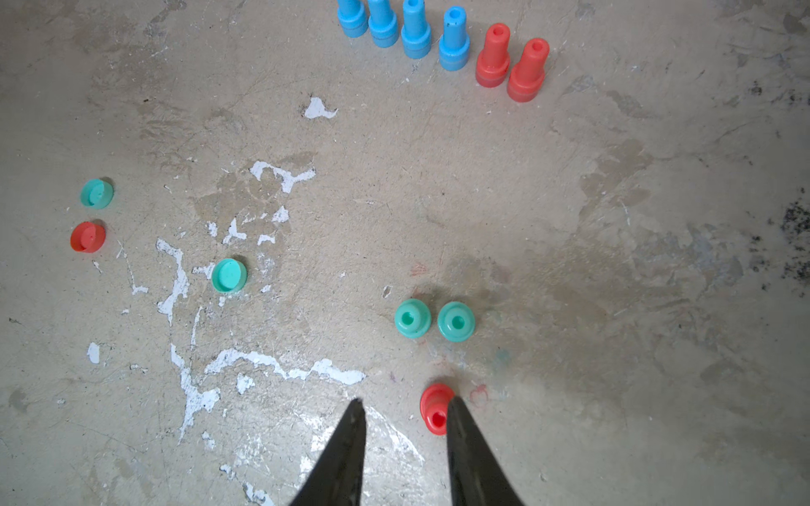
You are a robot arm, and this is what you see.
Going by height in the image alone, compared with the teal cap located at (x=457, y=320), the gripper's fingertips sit lower.
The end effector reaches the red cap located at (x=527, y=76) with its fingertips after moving 93 millimetres right, 102 millimetres up and 189 millimetres forward.
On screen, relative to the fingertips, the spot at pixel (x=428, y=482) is lower.
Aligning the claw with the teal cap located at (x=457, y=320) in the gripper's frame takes 33 millimetres right and 30 millimetres down.
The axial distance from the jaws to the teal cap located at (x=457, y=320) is 82 millimetres.
